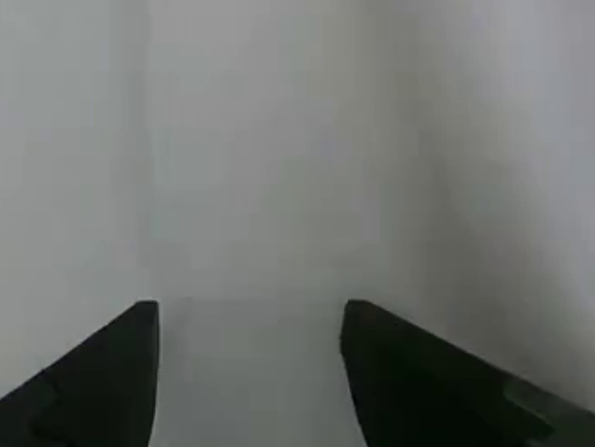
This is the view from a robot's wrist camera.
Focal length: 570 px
**Question:** What's the depth to pixel (292,142)? Tell me briefly.
**Answer:** Around 0.130 metres.

**Question:** Does pixel (242,267) fall at a range of less than 0.06 metres from the camera? Yes or no?
**Answer:** no

**Question:** Depth ordering question: pixel (535,113) in front of pixel (124,431) relative to the camera? Yes or no?
**Answer:** no

**Question:** If you stretched a string from pixel (535,158) straight to pixel (493,196), how long would it be? Tell me briefly.
**Answer:** ~0.012 metres

**Question:** Given 0.2 metres, is pixel (535,158) nearer the camera than that? Yes or no?
**Answer:** yes

**Question:** Camera-to-pixel (452,248) range? Tell me briefly.
**Answer:** 0.123 metres, roughly.

**Question:** 0.17 metres — is pixel (493,196) closer than that to the camera? Yes or no?
**Answer:** yes

